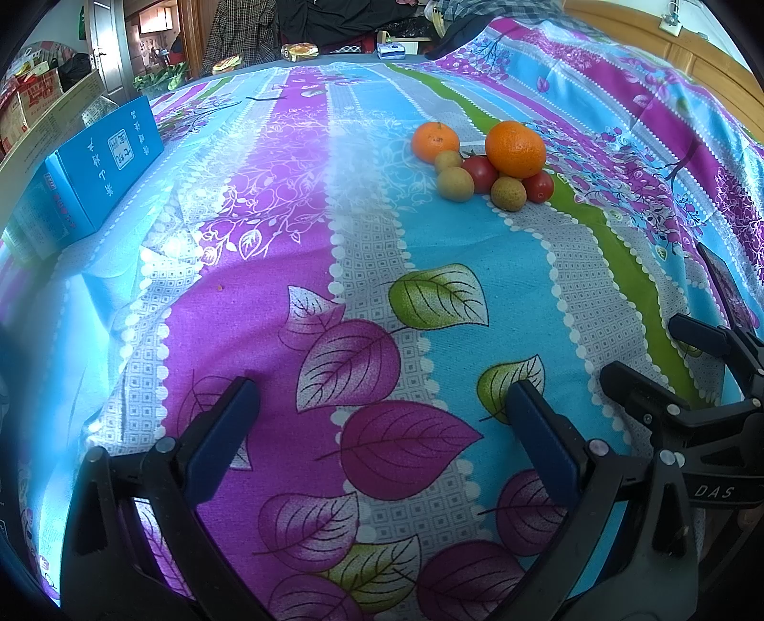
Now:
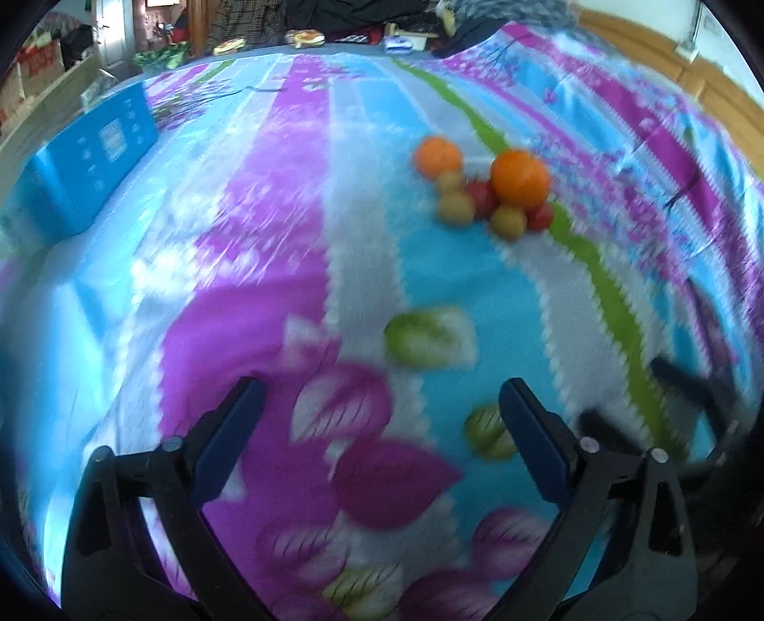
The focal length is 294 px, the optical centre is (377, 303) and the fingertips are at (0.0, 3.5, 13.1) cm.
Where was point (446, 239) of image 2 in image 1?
[448, 211]
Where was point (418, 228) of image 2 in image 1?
[419, 203]
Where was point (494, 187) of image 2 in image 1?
[490, 158]
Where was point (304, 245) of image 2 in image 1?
[307, 223]
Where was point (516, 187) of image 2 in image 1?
[512, 154]
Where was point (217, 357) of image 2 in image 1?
[224, 328]
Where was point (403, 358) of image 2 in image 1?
[409, 321]
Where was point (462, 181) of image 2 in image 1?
[459, 158]
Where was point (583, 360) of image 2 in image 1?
[598, 319]
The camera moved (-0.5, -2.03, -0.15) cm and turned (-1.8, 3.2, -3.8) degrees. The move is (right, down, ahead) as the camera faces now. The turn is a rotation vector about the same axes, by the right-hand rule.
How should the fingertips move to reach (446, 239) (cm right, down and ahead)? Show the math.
Same point in image 1: (448, 211)
Lens distortion: small
Corrected for the turn = (448, 211) rotated by (1.8, -3.2, 3.8) degrees = (438, 206)
Disparity in y = 206 − 239 = -33 px
Pixels from centre = 206 − 303 = -97 px
Depth = (focal length × move down − pixels from centre × move ahead) / disparity = (294 × (-2.03) − (-97) × (-0.15)) / (-33) = (-596.82 − 14.55) / (-33) = -611.37 / (-33) = 18.5 cm
Right of the camera ≈ 4.5 cm
Down from the camera ≈ -4.1 cm
From the fingertips = (right, down, depth) − fingertips = (4.5, -4.1, 18.5) − (0.0, 3.5, 13.1) = (4.5, -7.6, 5.4) cm
Between the fingers? no
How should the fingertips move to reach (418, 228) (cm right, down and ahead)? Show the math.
Same point in image 1: (419, 203)
Lens distortion: small
Corrected for the turn = (419, 203) rotated by (1.8, -3.2, 3.8) degrees = (410, 196)
Disparity in y = 196 − 228 = -32 px
Pixels from centre = 196 − 303 = -107 px
Depth = (focal length × move down − pixels from centre × move ahead) / disparity = (294 × (-2.03) − (-107) × (-0.15)) / (-32) = (-596.82 − 16.05) / (-32) = -612.87 / (-32) = 19.2 cm
Right of the camera ≈ 2.8 cm
Down from the camera ≈ -5.0 cm
From the fingertips = (right, down, depth) − fingertips = (2.8, -5.0, 19.2) − (0.0, 3.5, 13.1) = (2.8, -8.5, 6.1) cm
Between the fingers? no
